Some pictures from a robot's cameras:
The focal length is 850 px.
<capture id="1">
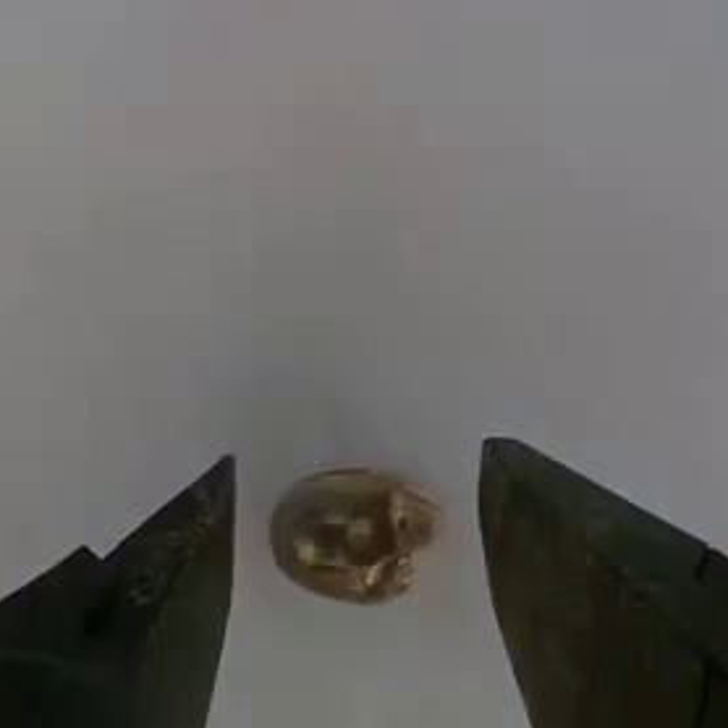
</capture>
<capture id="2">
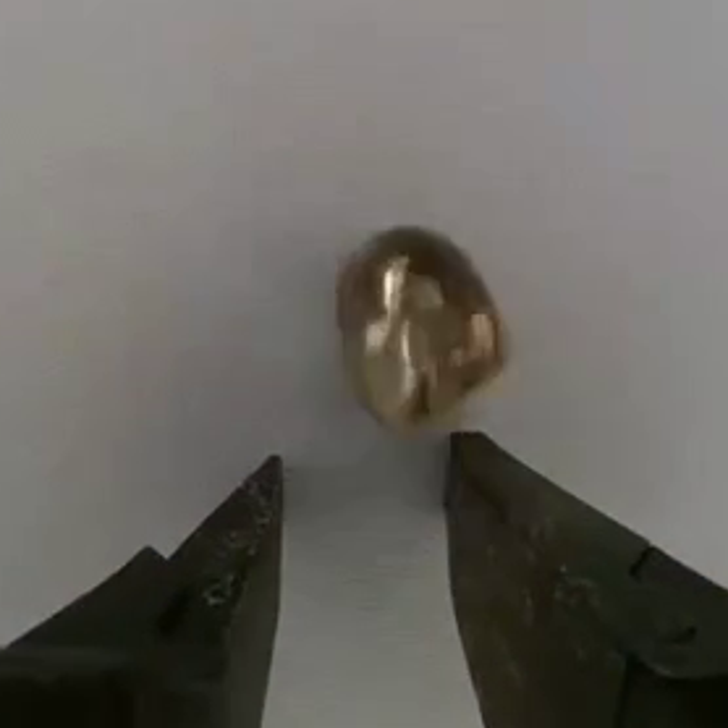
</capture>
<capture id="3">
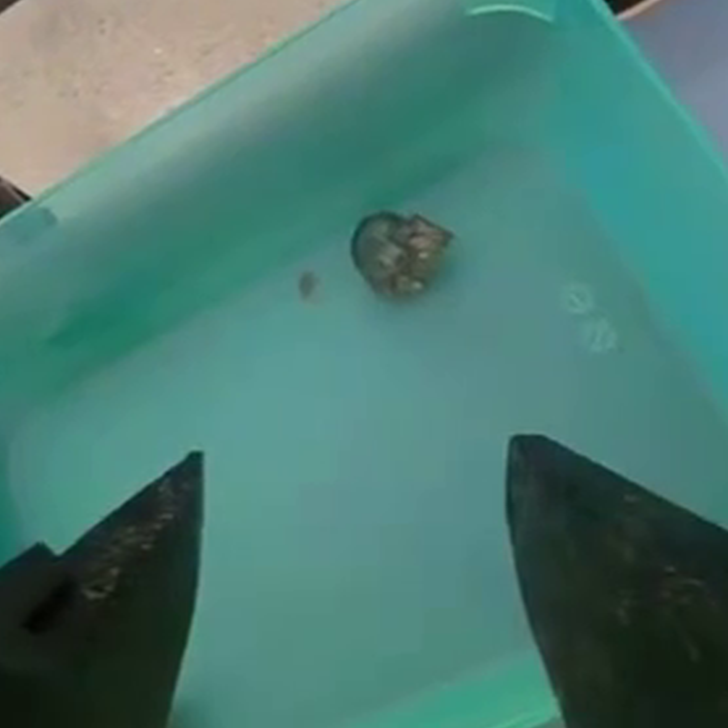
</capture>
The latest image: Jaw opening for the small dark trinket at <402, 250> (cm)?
2.2 centimeters
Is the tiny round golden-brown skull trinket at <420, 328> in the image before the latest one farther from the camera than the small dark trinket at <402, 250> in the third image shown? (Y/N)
N
